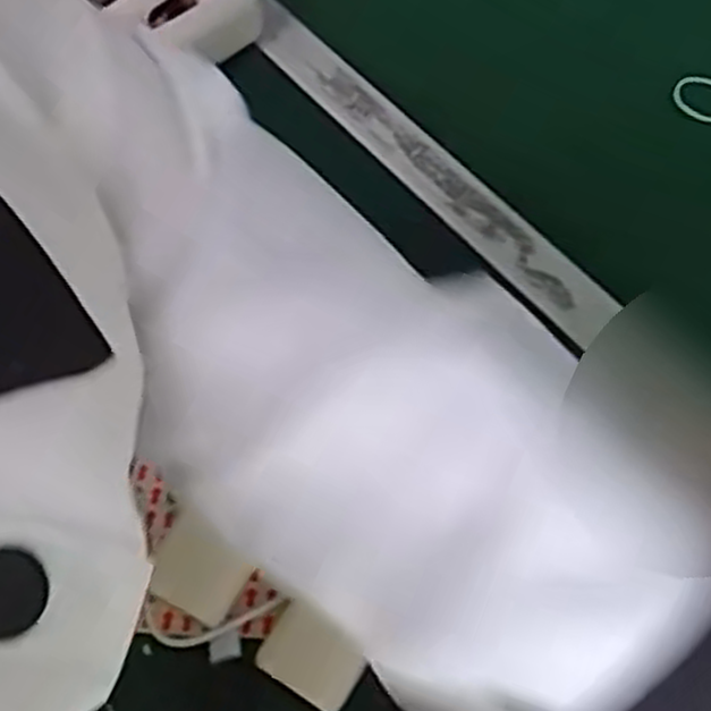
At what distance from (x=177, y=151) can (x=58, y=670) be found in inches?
5.31

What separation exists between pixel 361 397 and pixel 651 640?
0.323 feet

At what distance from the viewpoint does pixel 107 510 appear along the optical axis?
221 mm

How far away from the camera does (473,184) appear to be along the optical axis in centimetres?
57.2

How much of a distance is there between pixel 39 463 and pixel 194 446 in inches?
3.03

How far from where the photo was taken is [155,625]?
0.422 m

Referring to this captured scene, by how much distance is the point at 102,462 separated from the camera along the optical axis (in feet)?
0.701

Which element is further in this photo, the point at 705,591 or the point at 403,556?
the point at 403,556

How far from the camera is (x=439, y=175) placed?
22.65 inches

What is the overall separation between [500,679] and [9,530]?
139mm

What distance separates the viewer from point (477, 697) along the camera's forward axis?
26.6 cm

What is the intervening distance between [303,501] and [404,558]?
33mm

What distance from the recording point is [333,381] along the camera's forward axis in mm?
243

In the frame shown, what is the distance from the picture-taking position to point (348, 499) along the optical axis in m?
0.256

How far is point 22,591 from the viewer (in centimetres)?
20.4

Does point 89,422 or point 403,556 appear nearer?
point 89,422

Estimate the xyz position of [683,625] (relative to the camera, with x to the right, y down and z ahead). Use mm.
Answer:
(84, 69, 226)

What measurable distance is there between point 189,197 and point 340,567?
0.115 meters

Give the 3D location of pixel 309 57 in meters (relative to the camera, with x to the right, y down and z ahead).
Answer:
(-0.033, -0.214, 0.632)

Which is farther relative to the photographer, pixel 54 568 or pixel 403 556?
pixel 403 556

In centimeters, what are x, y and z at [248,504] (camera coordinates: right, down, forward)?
(-3.1, 4.4, 27.3)

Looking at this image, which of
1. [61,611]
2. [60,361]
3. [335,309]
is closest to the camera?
[60,361]

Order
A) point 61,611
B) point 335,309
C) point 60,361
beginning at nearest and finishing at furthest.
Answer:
point 60,361 → point 61,611 → point 335,309
